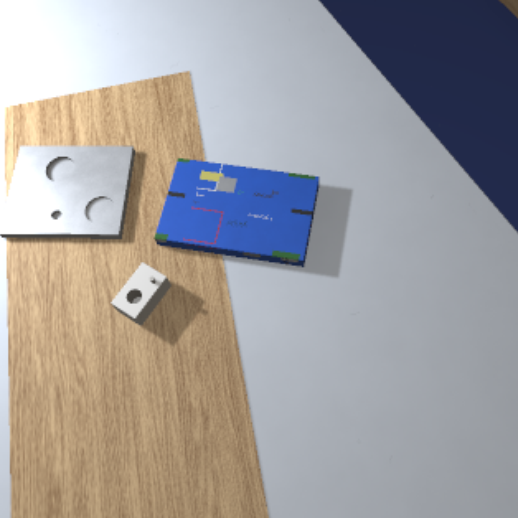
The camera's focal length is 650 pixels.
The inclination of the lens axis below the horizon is 66°.
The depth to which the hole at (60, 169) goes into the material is 0.6 cm.
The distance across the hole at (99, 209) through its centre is 3.9 cm.
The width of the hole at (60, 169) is 4.0 cm.
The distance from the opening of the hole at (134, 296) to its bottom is 2.6 cm.
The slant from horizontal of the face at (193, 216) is 0°.
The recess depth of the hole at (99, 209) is 0.4 cm.
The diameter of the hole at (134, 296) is 1.9 cm.
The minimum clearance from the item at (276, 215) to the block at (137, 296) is 3.7 cm.
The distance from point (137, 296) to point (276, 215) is 19.9 cm.
